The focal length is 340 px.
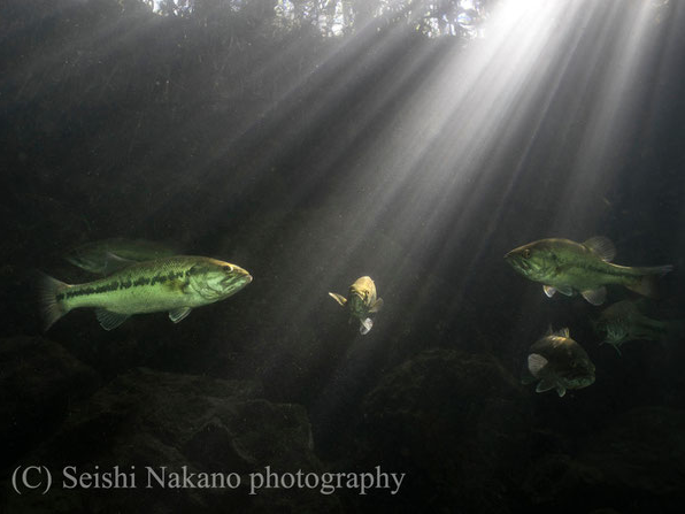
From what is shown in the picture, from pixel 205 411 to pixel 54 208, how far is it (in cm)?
537

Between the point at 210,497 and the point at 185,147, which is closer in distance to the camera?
the point at 210,497

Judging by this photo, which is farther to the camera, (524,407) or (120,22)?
(120,22)

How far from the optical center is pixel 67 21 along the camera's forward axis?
348 inches

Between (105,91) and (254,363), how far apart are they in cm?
803

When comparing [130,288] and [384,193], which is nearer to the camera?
[130,288]

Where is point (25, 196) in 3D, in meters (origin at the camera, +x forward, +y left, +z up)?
(7.02, 6.55, 1.26)

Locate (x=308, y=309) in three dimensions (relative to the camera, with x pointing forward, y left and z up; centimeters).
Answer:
(650, 64, -100)

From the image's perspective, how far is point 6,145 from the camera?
766cm

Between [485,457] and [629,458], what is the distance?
297 cm

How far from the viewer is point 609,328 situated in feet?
16.8

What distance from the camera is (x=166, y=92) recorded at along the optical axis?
8.97 m

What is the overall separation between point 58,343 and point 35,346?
576 millimetres

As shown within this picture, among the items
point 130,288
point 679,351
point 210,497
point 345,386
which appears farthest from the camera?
point 679,351

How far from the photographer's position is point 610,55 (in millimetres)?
10457

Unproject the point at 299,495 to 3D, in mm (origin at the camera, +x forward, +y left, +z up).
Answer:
(4000, 502, -2768)

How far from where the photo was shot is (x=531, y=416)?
5477mm

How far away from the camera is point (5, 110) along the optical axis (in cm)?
797

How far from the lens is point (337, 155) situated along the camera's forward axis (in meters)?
9.34

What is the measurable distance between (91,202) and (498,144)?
10715 millimetres

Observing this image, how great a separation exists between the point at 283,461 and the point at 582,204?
32.1 ft

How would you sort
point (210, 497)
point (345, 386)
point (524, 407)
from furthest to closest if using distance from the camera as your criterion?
point (345, 386), point (524, 407), point (210, 497)

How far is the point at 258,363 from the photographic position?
237 inches
